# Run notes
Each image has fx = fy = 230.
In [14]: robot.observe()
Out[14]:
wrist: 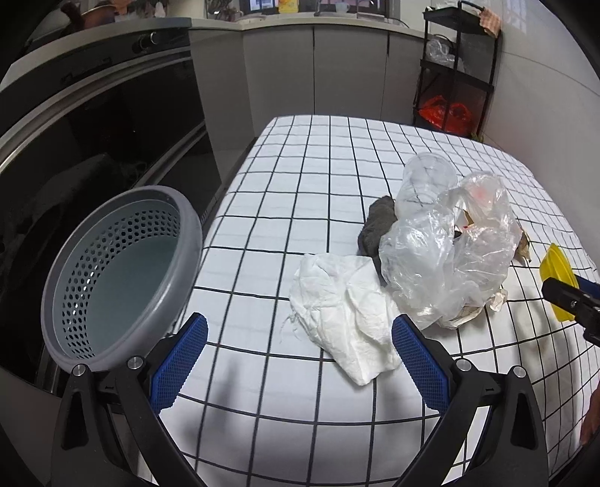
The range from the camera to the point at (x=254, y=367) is 14.8 cm.
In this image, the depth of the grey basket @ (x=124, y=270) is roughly 31.5 cm.
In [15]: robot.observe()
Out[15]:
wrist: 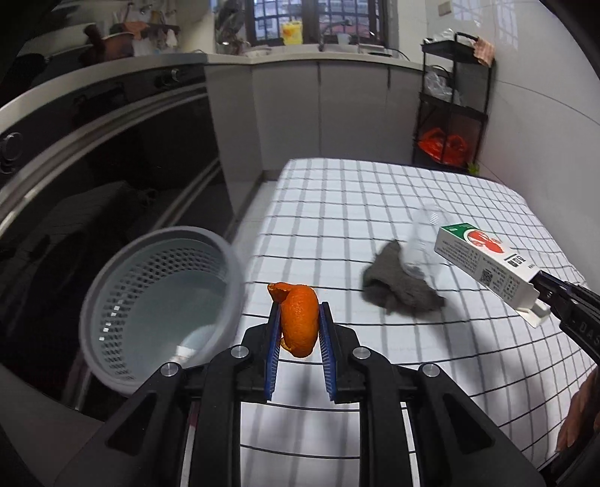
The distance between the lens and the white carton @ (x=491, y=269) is 12.6 cm.
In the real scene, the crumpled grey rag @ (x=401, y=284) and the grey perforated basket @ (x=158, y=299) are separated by 42.0 cm, point to point.
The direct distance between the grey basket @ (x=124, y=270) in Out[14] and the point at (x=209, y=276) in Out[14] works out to 25.2 cm.
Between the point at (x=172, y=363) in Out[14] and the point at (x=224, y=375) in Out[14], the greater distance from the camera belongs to the point at (x=224, y=375) in Out[14].
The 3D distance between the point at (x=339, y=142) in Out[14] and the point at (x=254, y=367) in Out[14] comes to 36.6 cm.
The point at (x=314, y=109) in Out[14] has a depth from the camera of 105.0 cm.
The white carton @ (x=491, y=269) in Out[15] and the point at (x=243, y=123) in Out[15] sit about 112.4 cm from each other.
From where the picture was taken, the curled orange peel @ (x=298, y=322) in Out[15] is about 10.4 cm away.
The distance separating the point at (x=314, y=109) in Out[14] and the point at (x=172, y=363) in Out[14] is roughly 126.8 cm.
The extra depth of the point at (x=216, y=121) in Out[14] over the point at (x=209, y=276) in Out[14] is 55.6 cm.
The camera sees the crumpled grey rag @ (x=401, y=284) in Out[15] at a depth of 22.6 cm.
